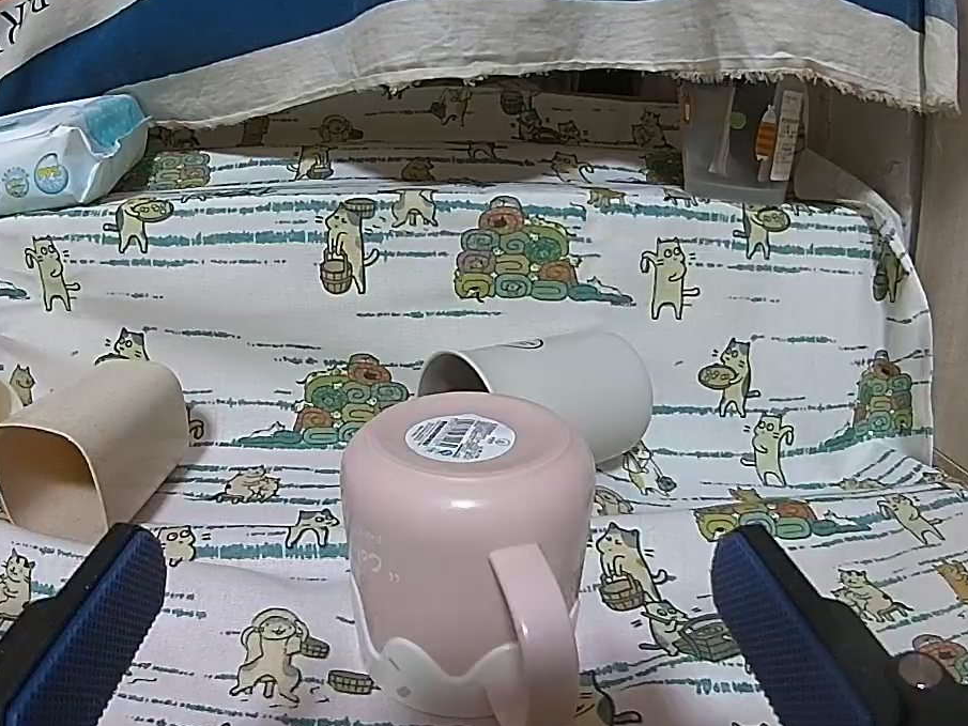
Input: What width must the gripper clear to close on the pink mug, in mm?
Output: ~72 mm
